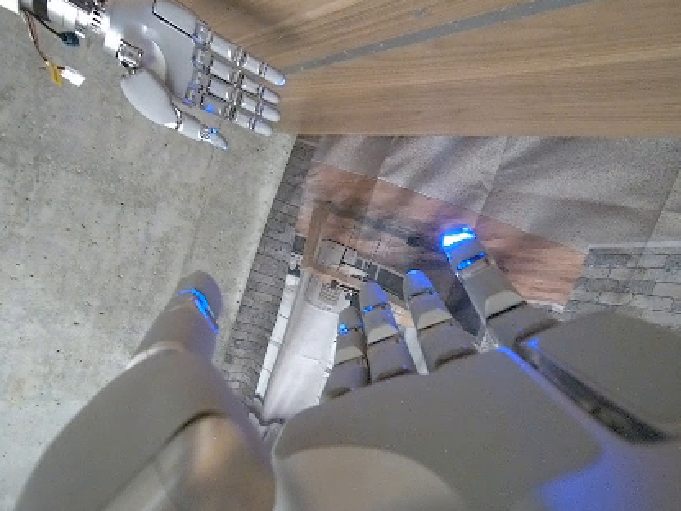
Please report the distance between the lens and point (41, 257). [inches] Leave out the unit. 26.8
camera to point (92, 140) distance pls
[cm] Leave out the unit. 71.2
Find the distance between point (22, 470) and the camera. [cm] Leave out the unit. 70.8
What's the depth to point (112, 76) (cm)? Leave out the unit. 72.2
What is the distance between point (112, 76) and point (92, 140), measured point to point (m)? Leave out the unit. 0.126
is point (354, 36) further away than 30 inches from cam No.
